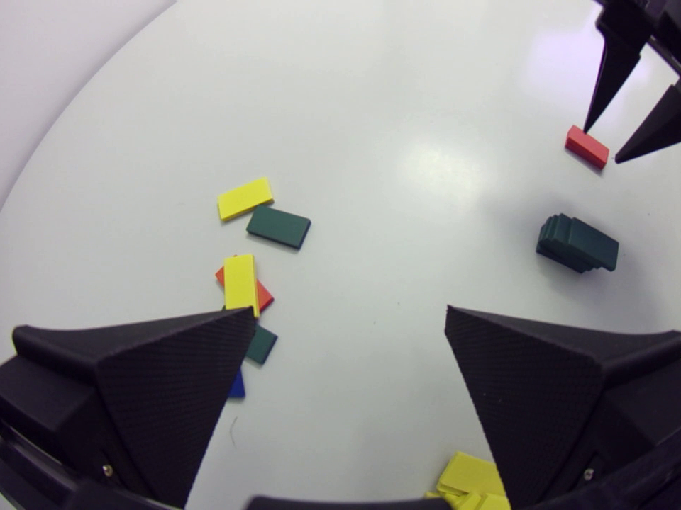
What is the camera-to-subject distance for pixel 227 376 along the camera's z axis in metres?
0.095

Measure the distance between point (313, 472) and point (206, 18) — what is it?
56.1cm

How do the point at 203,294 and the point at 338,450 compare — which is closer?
the point at 338,450

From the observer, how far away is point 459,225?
0.671 feet

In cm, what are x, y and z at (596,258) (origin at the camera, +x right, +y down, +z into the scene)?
(15.9, 0.5, 15.5)

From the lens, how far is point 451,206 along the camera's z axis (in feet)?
0.689

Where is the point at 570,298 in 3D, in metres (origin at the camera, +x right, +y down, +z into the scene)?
(0.155, 0.033, 0.177)

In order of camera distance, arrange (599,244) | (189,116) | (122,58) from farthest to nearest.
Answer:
(122,58) > (189,116) > (599,244)

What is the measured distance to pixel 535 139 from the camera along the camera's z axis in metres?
0.220

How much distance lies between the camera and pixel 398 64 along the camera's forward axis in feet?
0.869

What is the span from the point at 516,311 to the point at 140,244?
0.287 metres

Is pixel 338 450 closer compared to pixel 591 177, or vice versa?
pixel 338 450

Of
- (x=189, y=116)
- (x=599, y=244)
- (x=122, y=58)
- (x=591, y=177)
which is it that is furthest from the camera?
(x=122, y=58)

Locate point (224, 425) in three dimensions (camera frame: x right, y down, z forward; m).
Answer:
(-0.075, 0.112, 0.179)

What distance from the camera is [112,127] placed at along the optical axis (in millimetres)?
299

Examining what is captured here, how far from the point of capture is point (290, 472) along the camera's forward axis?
16.5 cm

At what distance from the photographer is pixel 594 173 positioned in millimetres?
203

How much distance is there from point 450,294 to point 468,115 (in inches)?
5.96

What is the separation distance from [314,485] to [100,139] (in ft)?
1.365

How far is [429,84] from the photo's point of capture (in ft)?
0.825

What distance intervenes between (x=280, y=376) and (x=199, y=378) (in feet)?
0.382

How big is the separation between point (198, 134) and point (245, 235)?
126 millimetres

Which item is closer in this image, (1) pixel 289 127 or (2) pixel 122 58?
(1) pixel 289 127
